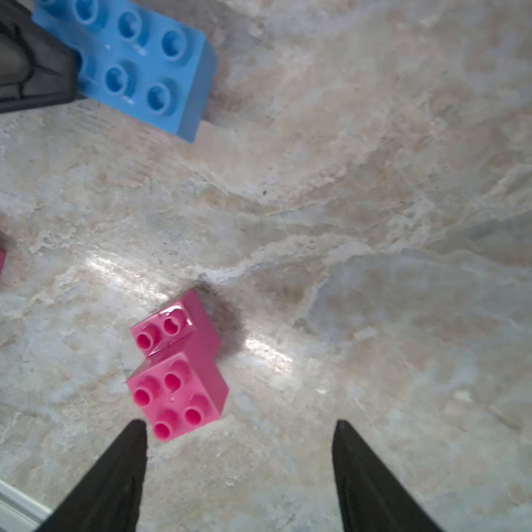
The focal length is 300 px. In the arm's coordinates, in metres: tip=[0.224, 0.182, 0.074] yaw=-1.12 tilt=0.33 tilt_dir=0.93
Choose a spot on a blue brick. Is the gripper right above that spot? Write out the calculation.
Blue brick: at (138, 60)
Going straight down, the gripper lands at: (265, 348)
Error right in the image ≈ -0.042 m
Error up in the image ≈ 0.114 m
Image right, in the arm's axes = (cos(yaw), sin(yaw)) = (cos(-1.12), sin(-1.12)) = (0.436, -0.900)
Image up, in the arm's axes = (-sin(yaw), cos(yaw)) = (0.900, 0.436)
Move = error right × image right + error up × image up = -0.042 × (0.436, -0.900) + 0.114 × (0.900, 0.436) = (0.084, 0.088) m
Target = tip + move = (0.224, 0.182) + (0.084, 0.088) = (0.308, 0.270) m
Distance to move = √(0.084² + 0.088²) = 0.122 m
Lined up (within 0.02 m)? 0.122 ≥ 0.02, so no
